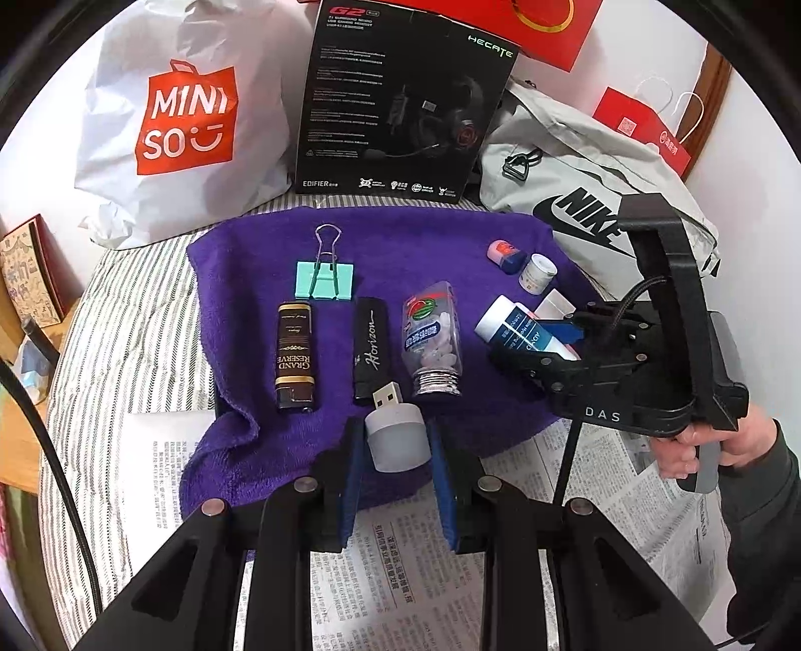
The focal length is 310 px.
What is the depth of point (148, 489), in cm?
11.9
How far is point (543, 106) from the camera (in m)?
0.236
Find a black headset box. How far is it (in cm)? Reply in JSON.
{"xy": [401, 100], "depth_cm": 23.9}
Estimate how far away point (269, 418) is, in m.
0.154
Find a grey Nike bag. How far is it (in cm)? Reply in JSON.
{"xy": [576, 176], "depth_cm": 28.9}
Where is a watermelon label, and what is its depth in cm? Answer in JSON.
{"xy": [433, 341], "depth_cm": 17.8}
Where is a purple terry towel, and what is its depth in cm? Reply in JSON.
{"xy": [426, 251], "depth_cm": 28.0}
